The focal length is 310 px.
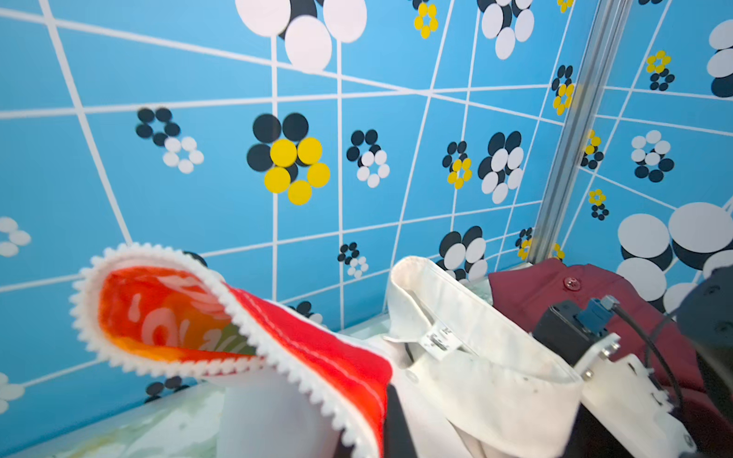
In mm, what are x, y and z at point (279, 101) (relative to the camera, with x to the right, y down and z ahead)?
(-101, -140, 364)

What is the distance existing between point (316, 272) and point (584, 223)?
56.5 cm

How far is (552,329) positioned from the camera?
20.0cm

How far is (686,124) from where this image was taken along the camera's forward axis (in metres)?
0.471

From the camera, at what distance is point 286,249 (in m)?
0.446

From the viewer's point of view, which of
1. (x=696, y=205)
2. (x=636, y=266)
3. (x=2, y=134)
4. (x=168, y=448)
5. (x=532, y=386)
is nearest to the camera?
(x=532, y=386)

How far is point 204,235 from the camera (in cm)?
38.6

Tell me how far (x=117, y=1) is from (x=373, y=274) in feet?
1.447

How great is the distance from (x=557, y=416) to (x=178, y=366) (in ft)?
0.587

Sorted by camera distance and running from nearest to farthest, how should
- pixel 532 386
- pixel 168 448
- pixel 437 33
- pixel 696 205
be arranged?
pixel 532 386 < pixel 168 448 < pixel 437 33 < pixel 696 205

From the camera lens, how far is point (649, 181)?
0.536 metres

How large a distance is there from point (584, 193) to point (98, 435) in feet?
2.816

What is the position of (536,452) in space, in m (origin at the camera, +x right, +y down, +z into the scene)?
(0.090, 0.110, 0.165)

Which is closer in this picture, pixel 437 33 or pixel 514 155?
pixel 437 33

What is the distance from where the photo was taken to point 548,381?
16.5 cm

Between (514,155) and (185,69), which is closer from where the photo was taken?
(185,69)

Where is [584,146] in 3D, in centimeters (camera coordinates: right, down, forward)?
(43.5, -15.3, 61.2)

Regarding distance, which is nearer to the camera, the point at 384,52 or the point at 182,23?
the point at 182,23

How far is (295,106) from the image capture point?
374 mm

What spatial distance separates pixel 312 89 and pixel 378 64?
0.309 feet

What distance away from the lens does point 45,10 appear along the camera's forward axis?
0.835 feet

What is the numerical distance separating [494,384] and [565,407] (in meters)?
0.035

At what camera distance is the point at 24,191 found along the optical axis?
29.5 centimetres
